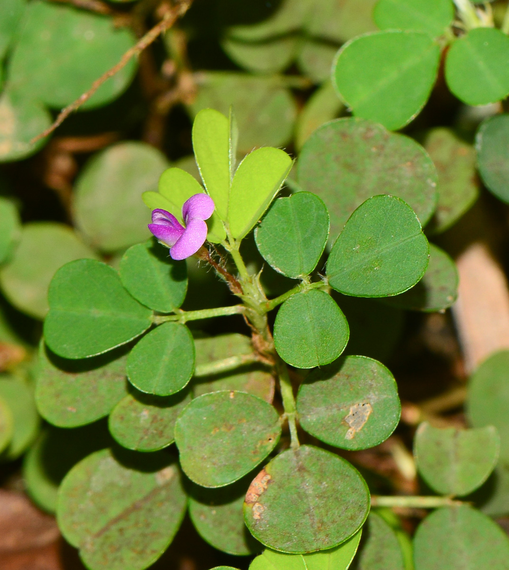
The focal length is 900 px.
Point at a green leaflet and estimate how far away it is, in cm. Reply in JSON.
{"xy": [387, 76], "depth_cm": 8.0}
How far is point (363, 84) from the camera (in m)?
0.080
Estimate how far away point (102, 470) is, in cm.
7.7
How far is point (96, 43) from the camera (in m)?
0.095
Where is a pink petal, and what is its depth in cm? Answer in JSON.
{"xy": [190, 240], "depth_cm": 6.2}
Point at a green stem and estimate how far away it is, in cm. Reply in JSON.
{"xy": [201, 314], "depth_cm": 6.9}
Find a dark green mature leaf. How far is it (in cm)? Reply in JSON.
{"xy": [366, 168], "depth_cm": 7.8}
